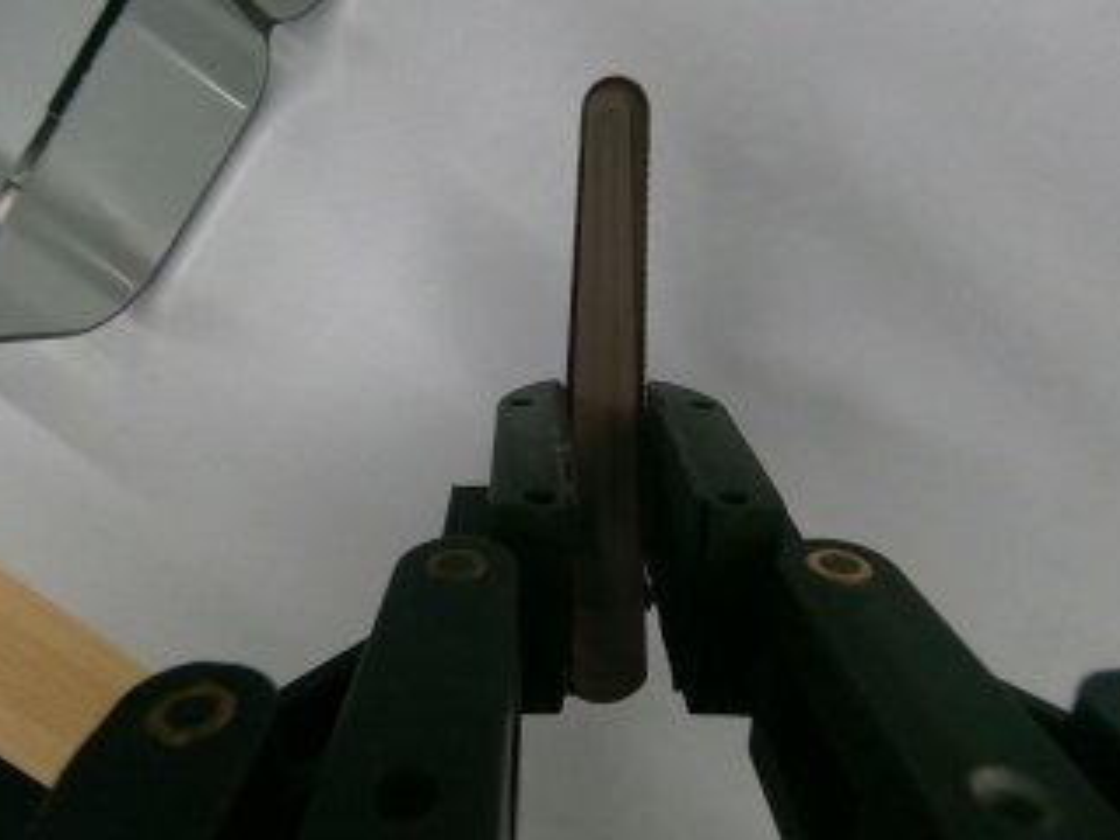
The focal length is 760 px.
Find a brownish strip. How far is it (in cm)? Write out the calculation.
Location: (607, 341)
Opposite edges: (607, 82), (607, 701)
Span in the image = 701 - 82 = 619 px
Actual span ≈ 6.9 cm
Distance from the camera = focal length · actual span / span in the image = 760 · 6.9 / 619 = 8.5 cm
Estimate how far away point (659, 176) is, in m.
0.133
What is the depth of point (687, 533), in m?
0.075
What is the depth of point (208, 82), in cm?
11.5
